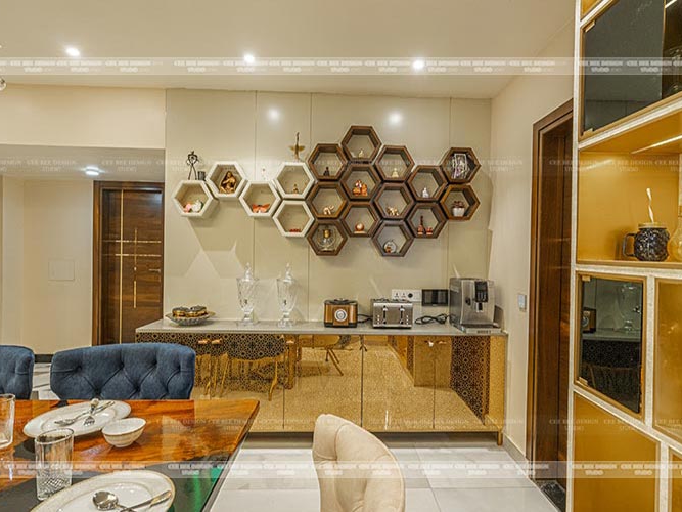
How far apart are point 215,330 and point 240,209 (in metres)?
0.96

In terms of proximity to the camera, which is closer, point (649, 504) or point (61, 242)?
point (649, 504)

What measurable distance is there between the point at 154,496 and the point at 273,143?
2607 mm

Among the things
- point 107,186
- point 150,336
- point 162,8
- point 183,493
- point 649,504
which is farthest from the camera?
point 107,186

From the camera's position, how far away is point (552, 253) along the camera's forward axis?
2.45 metres

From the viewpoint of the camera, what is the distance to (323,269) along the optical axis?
10.6ft

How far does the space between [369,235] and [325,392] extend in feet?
3.85

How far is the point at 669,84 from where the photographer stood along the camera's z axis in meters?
1.17

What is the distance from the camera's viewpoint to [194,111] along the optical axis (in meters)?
3.18

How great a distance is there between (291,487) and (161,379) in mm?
1128

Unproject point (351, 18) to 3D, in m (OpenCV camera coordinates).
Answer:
(0.06, -1.29, 2.24)

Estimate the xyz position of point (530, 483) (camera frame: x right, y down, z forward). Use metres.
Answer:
(1.14, 1.38, 2.46)

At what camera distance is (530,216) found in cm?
256

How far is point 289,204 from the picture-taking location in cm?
311

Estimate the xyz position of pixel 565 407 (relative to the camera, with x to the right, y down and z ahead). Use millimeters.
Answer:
(1348, 903, 2435)

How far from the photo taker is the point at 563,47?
223 cm

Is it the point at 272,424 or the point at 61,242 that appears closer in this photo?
the point at 272,424

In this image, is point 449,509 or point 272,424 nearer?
point 449,509

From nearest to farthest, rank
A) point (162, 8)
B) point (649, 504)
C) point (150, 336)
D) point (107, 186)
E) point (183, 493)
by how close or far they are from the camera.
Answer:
1. point (183, 493)
2. point (649, 504)
3. point (162, 8)
4. point (150, 336)
5. point (107, 186)

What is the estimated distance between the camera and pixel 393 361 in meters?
2.84

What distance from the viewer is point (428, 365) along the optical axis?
2832 mm

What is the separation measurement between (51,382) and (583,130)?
2.44m

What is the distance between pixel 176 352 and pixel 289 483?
120 cm
